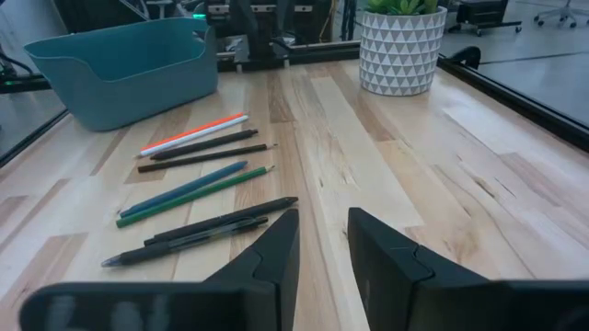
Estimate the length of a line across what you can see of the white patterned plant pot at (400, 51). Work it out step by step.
Physical span ≈ 12.3 cm
Opposite edges: (360, 51), (437, 51)
Apparent span = 437 - 360 = 77 px
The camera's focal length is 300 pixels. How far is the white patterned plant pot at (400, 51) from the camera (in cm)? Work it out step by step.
Distance = focal length · physical span / apparent span = 300 · 12.3 / 77 = 47.9 cm
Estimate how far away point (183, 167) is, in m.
0.37
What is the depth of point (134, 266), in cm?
25.3
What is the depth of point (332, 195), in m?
0.31
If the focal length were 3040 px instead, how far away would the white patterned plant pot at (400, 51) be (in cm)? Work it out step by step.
Distance = focal length · physical span / apparent span = 3040 · 12.3 / 77 = 485.6 cm
